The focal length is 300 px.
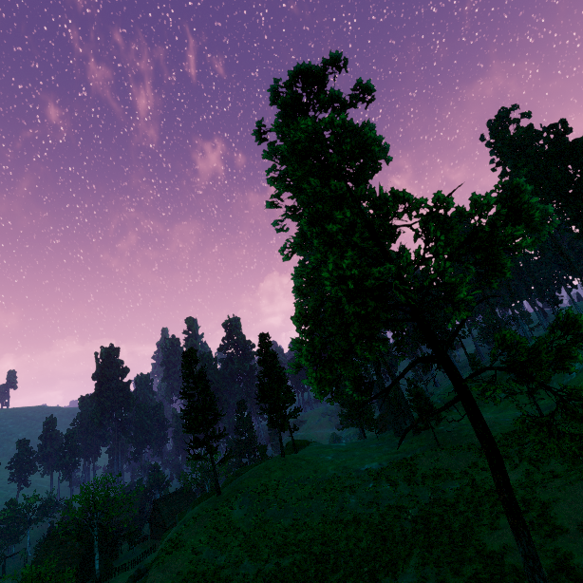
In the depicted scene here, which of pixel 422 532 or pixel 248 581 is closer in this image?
pixel 422 532

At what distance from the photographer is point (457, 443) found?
31.8 metres

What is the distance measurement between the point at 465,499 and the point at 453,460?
24.0 feet

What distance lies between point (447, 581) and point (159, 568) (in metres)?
24.1

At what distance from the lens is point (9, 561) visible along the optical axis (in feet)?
256

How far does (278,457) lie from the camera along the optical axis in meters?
40.4

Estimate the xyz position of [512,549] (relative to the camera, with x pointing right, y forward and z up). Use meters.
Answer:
(11.18, 15.33, -13.03)

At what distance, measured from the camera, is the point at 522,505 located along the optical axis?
18.1 m

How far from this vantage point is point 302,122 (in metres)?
9.15

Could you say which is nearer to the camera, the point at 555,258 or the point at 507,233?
the point at 507,233

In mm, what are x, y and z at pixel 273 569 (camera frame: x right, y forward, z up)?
(-1351, 24029, -21717)

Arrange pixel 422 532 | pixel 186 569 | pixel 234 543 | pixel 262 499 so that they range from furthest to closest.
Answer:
pixel 262 499 > pixel 234 543 > pixel 186 569 > pixel 422 532

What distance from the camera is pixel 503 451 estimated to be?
86.6 feet

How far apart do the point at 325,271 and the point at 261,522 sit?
31.7 metres

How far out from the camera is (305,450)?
4641cm

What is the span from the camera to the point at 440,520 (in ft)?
69.4

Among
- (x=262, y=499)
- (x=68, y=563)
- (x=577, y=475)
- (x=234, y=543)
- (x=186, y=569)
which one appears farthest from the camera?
(x=68, y=563)

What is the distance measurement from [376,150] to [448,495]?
27.3 meters

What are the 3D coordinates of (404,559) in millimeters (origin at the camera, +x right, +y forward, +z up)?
(6710, 17975, -15807)

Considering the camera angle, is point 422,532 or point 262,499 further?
point 262,499

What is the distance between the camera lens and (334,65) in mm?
11635

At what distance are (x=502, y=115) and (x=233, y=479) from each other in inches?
3188

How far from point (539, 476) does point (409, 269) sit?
2290cm
